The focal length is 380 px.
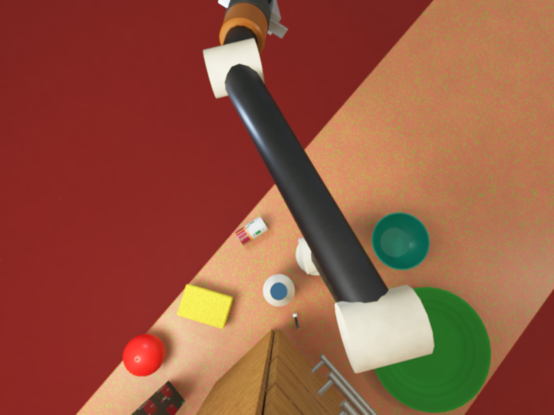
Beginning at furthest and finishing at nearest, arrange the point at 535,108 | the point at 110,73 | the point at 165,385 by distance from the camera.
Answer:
the point at 110,73 → the point at 535,108 → the point at 165,385

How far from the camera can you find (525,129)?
2.739ft

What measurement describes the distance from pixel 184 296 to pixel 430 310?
49.3cm

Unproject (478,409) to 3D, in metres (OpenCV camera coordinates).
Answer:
(0.799, 0.802, 1.504)

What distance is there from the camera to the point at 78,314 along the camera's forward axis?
159.0cm

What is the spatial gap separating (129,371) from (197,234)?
3.140ft

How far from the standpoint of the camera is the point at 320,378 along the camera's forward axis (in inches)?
27.76

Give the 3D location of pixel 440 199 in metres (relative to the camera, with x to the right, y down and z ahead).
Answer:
(0.348, -0.017, 0.811)

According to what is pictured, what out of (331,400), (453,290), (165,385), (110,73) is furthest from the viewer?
(110,73)

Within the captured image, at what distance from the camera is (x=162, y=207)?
5.456 ft

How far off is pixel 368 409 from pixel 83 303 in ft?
4.410

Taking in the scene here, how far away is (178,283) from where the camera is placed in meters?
1.606

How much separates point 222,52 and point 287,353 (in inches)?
18.03

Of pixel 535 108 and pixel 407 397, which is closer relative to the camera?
pixel 407 397

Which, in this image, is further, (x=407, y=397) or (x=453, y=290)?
(x=453, y=290)

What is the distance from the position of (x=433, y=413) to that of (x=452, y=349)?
4.99 inches

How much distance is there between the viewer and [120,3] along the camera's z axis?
1838 millimetres

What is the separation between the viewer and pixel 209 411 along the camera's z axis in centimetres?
50.4

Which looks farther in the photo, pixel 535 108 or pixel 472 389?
pixel 535 108

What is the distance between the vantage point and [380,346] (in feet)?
1.049

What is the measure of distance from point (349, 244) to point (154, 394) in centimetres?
51.0

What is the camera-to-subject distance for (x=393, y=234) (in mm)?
796

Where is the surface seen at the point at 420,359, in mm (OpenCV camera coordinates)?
(283, 301, 753)
